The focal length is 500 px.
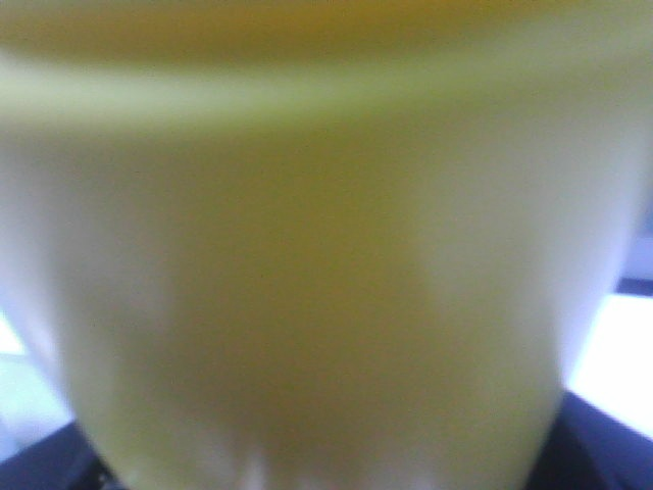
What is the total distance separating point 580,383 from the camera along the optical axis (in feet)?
0.980

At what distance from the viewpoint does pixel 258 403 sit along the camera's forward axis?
4.00 inches

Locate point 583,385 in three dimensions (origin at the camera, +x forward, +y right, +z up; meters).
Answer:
(0.298, 0.153, -0.089)

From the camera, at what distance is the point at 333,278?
0.110 m

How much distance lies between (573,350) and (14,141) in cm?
28.5

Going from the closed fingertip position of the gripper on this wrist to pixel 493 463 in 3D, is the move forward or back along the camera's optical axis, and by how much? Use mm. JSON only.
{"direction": "back", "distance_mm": 52}

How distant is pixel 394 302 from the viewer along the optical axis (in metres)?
0.111

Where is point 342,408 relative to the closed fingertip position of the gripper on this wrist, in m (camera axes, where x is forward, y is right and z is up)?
(-0.014, 0.001, -0.004)

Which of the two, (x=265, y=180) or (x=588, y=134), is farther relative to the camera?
(x=588, y=134)

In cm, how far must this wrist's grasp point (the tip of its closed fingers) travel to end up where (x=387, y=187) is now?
4.5

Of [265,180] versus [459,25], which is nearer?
[265,180]

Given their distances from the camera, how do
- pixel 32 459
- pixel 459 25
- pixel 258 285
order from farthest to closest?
pixel 459 25 → pixel 258 285 → pixel 32 459

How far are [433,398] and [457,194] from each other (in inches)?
1.96

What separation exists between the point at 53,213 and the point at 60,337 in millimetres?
30

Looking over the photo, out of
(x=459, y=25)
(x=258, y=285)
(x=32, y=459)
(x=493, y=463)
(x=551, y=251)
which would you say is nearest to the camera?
(x=493, y=463)

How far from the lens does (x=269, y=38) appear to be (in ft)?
0.484

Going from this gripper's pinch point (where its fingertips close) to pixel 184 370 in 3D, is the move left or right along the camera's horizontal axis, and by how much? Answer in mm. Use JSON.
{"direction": "left", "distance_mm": 32}

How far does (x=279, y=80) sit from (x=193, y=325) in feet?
0.242

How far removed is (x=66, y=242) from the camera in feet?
0.398

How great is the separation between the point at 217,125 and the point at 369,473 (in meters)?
0.091

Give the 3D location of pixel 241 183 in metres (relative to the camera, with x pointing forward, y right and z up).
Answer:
(0.118, -0.019, 0.012)

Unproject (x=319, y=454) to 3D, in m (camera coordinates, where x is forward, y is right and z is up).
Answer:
(0.099, -0.001, -0.043)

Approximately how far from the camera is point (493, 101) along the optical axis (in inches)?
5.66

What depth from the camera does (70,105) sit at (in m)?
0.150

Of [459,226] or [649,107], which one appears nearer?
[459,226]

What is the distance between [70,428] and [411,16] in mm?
137

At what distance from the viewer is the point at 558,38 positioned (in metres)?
0.167
